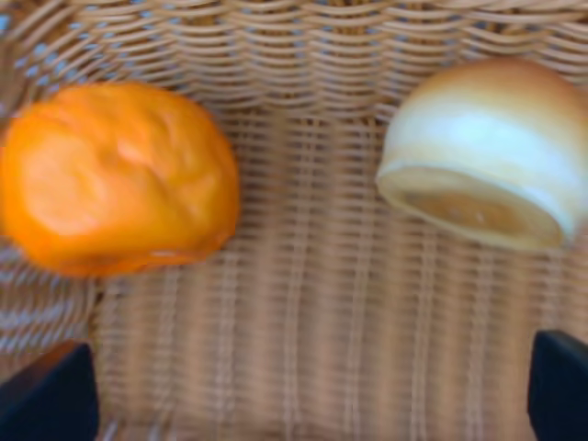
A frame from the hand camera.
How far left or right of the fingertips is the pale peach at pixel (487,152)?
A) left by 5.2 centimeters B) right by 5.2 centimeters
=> B
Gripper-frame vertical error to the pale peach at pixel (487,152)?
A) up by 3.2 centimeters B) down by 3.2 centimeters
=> A
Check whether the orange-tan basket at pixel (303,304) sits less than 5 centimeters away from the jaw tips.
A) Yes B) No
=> B
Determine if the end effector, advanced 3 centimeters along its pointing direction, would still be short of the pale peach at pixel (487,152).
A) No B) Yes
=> B
